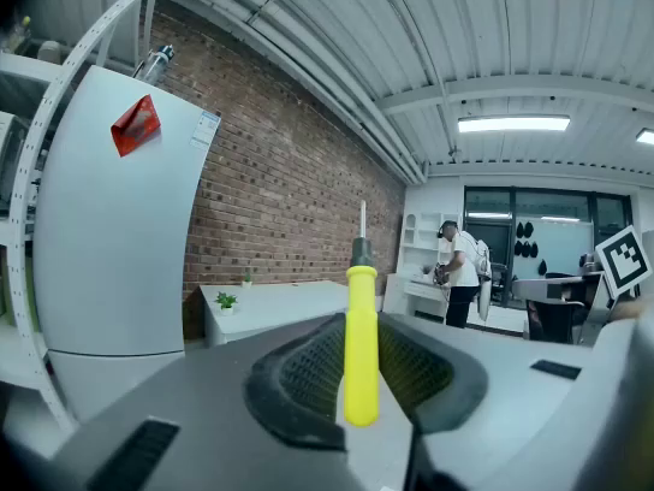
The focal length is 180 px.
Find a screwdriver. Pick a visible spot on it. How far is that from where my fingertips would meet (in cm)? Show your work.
Where the fingertips would meet: pixel (367, 310), depth ~ 11.0 cm
Screwdriver: pixel (360, 341), depth ~ 9.3 cm
Forward = object depth - fingertip depth = 9.3 - 11.0 = -1.7 cm
Right of the fingertips ~ -0.5 cm
Down from the fingertips ~ 1.1 cm
Total distance = sqrt(forward**2 + right**2 + down**2) = sqrt((-1.7)**2 + (-0.5)**2 + 1.1**2) = 2.1 cm
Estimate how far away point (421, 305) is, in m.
2.887
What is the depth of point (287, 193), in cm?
141.5
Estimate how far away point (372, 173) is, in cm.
243.9
